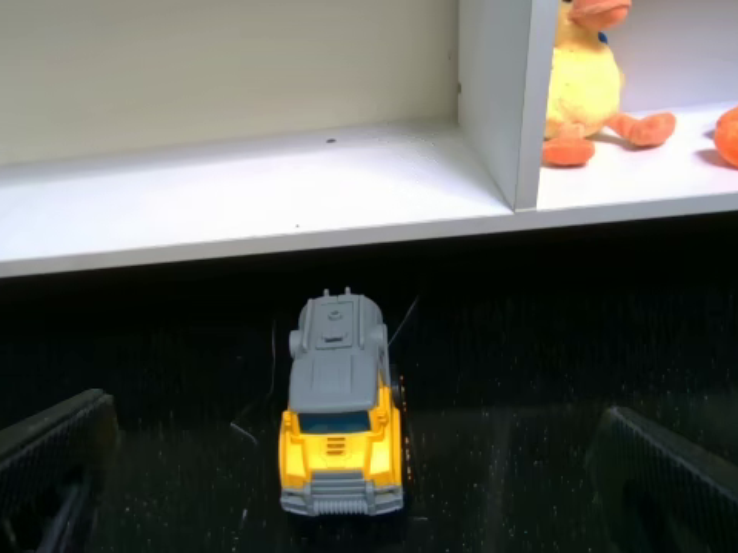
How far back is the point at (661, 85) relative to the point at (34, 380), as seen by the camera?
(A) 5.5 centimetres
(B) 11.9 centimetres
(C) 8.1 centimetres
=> (C) 8.1 centimetres
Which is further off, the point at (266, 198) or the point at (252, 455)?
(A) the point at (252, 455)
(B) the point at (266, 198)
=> (B) the point at (266, 198)
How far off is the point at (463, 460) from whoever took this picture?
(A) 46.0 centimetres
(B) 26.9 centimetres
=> (B) 26.9 centimetres
